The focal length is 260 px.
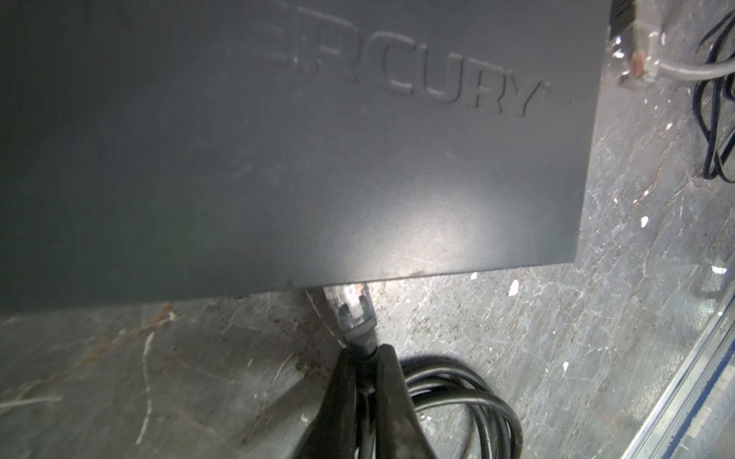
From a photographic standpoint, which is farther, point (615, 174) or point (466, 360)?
point (615, 174)

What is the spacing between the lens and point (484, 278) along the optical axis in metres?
0.12

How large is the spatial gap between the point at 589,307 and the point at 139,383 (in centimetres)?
21.2

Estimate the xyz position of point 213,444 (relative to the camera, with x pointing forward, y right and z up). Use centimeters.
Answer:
(8.3, -5.0, -6.9)

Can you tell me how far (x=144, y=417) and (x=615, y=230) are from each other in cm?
22.9

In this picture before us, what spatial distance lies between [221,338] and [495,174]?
0.10m

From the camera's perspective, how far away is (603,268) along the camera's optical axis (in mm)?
152

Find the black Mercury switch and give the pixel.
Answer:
(318, 159)

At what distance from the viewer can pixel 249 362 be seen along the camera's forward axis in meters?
0.08

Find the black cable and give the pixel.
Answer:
[470, 399]

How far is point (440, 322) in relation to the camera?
0.365 ft

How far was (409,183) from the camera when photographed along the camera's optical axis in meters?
0.07

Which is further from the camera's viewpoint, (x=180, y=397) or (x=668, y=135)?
(x=668, y=135)

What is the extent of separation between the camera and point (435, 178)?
77 mm

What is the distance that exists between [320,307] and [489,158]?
2.85 inches

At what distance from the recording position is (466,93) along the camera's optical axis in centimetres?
7.5

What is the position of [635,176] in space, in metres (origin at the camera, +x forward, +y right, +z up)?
(0.151, 0.158, 0.023)

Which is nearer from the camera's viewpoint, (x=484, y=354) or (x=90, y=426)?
(x=90, y=426)

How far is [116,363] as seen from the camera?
0.07 m
